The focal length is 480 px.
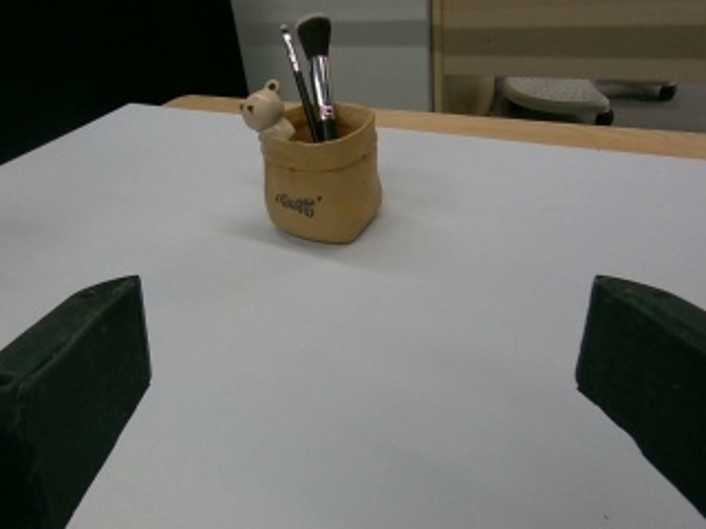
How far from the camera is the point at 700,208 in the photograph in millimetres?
325

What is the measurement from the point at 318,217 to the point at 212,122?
12.63 inches

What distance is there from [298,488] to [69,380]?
15.6 centimetres

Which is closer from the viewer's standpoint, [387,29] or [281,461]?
[281,461]

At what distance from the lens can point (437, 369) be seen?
0.241 meters

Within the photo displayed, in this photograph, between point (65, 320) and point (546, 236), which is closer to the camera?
point (65, 320)

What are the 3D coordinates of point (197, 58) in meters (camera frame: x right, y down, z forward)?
(-0.514, -0.681, 1.542)

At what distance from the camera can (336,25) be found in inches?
60.42

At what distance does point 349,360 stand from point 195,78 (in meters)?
1.552

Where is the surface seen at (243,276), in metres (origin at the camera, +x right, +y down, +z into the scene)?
(-0.074, 0.008, 0.319)

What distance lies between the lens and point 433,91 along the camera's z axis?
154.5 centimetres

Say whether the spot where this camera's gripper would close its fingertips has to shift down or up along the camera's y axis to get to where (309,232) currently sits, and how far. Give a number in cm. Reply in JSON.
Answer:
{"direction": "up", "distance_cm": 2.8}

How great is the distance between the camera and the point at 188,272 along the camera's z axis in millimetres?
328

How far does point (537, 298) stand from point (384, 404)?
11.0 cm

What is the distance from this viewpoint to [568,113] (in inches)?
70.87

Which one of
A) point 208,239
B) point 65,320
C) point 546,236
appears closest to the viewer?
point 65,320

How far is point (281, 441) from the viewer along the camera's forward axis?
0.216 metres

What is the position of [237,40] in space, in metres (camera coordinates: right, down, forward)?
(-0.412, -0.794, 1.667)

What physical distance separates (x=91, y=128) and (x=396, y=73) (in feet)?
3.732

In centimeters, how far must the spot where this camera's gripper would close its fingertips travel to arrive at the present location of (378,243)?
22.0

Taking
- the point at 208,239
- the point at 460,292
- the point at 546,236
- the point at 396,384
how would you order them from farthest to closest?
the point at 208,239, the point at 546,236, the point at 460,292, the point at 396,384

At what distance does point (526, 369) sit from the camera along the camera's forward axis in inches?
9.28

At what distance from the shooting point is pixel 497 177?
0.385 meters

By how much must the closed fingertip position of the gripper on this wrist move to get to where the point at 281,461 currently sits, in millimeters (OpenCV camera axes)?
(-32, 80, 96)

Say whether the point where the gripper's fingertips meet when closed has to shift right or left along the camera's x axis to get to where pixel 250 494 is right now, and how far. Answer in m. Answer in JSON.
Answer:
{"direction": "left", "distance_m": 0.044}

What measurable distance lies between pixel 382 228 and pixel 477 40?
1.290 meters

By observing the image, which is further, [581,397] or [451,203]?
[451,203]
